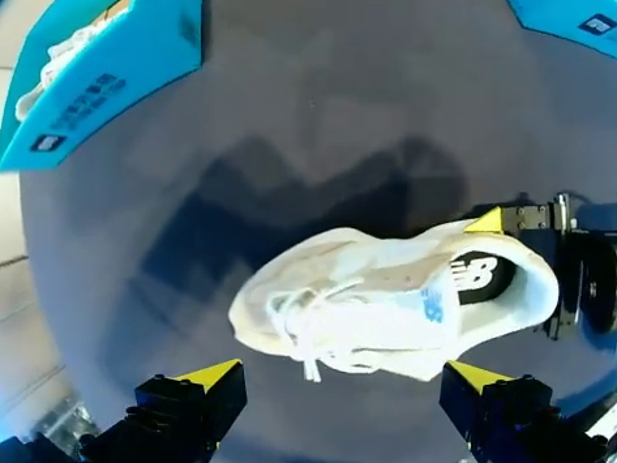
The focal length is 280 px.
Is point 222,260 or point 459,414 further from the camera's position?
point 222,260

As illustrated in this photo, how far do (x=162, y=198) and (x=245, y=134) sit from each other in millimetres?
127

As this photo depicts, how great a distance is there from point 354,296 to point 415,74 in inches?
9.11

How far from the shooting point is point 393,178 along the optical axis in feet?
0.846

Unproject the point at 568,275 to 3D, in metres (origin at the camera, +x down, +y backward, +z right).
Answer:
(0.031, -0.152, 0.216)

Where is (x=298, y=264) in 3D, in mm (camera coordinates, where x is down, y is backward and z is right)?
(28, -235, -9)

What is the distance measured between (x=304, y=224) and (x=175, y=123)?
7.94 inches

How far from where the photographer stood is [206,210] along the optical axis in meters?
0.293

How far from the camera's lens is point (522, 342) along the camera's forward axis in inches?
9.87

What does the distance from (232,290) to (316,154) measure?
0.172 m

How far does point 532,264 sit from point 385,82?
218 millimetres

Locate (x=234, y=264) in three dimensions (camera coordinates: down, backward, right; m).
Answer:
(0.034, -0.295, -0.082)

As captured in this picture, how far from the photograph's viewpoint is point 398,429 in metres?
0.291

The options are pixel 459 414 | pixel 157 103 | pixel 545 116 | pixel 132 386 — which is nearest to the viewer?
pixel 459 414

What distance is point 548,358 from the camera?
24.5 centimetres

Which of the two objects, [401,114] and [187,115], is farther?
[187,115]

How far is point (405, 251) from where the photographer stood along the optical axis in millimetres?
196

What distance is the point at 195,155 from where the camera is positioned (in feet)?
0.942

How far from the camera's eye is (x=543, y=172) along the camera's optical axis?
0.226 metres

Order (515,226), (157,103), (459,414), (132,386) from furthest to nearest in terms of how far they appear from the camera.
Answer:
1. (132,386)
2. (157,103)
3. (515,226)
4. (459,414)

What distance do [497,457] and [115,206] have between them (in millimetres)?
433

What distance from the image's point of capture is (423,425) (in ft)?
0.935

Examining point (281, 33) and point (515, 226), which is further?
point (281, 33)
